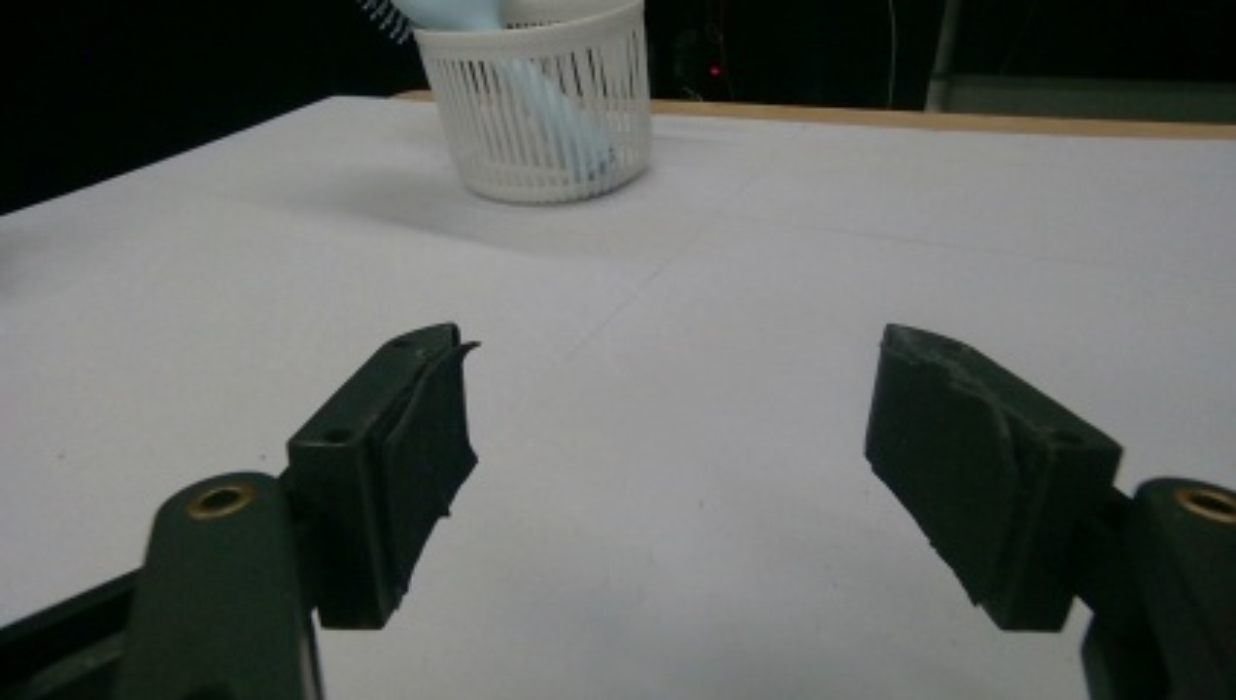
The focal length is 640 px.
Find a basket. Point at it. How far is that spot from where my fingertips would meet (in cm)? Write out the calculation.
Where the fingertips would meet: at (667, 386), depth ≈ 11.2 cm
Basket: at (537, 83), depth ≈ 31.4 cm
Ahead = object depth - fingertip depth = 31.4 - 11.2 = 20.2 cm
Right of the fingertips ≈ -4.8 cm
Down from the fingertips ≈ -13.9 cm
Distance = √(ahead² + right² + down²) = √(20.2² + (-4.8)² + (-13.9)²) = 25.0 cm
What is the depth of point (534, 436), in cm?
20.9
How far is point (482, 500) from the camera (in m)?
0.189
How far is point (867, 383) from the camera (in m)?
0.209
